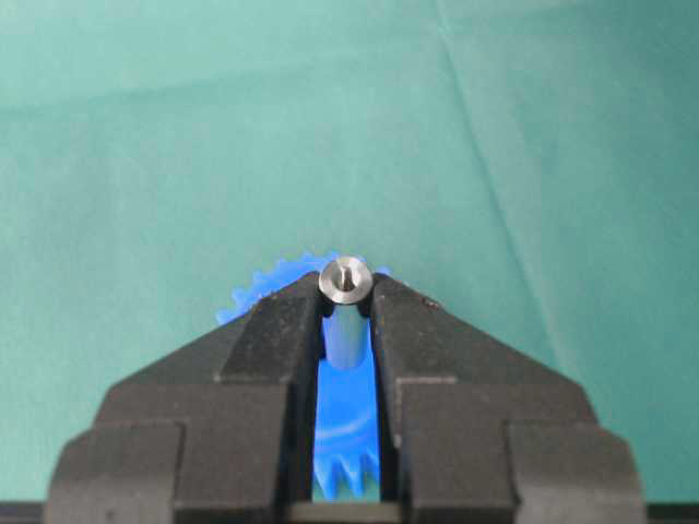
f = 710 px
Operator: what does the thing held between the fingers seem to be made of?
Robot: it looks like it's made of shiny metal.
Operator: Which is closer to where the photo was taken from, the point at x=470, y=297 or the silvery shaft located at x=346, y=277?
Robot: the silvery shaft located at x=346, y=277
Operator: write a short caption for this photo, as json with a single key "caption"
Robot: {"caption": "a dark gripper holding a shiny metal pin above a blue toothed part on a green cloth"}
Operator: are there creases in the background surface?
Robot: yes, you can see a few fold lines running across it.
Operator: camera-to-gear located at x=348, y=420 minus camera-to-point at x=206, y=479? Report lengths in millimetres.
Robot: ~131 millimetres
